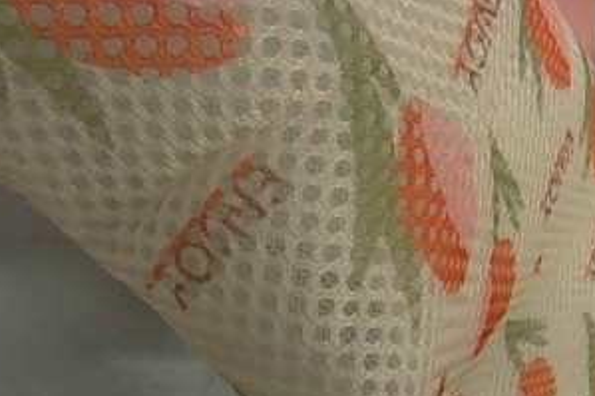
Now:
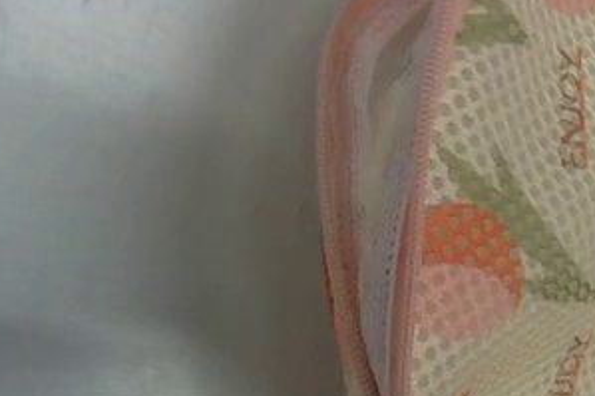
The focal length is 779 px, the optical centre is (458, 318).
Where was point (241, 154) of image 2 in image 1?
out of view
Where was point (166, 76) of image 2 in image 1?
out of view
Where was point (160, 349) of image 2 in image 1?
out of view
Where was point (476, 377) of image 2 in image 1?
moved
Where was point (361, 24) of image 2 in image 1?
out of view
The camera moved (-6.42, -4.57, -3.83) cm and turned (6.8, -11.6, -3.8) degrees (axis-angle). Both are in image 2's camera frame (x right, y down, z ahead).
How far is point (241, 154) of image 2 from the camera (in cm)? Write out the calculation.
Same point in image 1: out of view, so can't triangulate
Depth ≈ 17.5 cm
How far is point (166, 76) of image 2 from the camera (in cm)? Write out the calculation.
Same point in image 1: out of view, so can't triangulate
Depth ≈ 16.2 cm
